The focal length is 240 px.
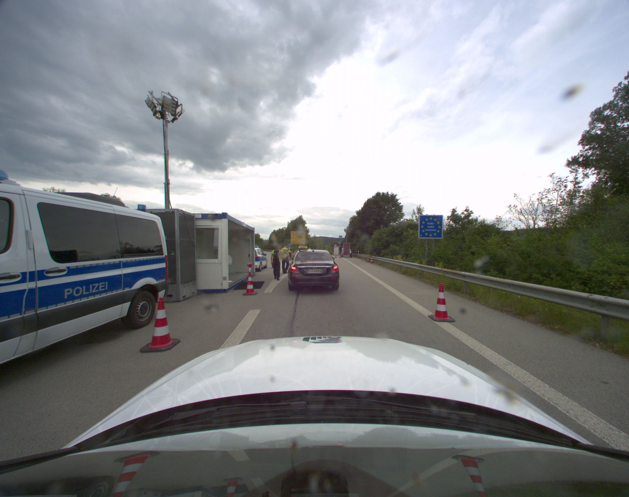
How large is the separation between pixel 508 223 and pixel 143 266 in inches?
724

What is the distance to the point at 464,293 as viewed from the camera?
7870 mm

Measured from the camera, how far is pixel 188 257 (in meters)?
7.51

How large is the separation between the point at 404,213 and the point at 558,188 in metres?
35.3

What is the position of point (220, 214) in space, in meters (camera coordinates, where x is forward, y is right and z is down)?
(8.29, -3.46, -1.14)

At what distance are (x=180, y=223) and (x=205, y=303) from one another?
2.53 m

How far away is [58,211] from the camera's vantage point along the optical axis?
3076mm

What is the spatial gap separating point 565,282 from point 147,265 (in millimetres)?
10725

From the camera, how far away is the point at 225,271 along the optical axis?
834 centimetres

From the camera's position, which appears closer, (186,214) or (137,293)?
(137,293)

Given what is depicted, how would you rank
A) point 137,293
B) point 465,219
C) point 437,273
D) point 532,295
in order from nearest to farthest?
point 137,293, point 532,295, point 437,273, point 465,219

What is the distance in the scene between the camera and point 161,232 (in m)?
5.31

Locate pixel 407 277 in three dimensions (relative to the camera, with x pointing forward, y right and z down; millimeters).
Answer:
(12089, 4568, 1570)

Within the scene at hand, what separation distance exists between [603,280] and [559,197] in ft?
21.6

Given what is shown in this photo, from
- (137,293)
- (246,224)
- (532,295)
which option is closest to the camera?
(137,293)

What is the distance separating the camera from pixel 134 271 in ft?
14.3

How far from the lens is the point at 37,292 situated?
2.80m

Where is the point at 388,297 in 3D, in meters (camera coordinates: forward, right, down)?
(7.34, 2.16, 1.54)

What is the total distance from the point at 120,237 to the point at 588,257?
476 inches

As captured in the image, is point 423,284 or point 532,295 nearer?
point 532,295

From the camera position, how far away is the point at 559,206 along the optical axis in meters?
10.5

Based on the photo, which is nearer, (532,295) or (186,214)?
(532,295)

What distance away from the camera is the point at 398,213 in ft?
151
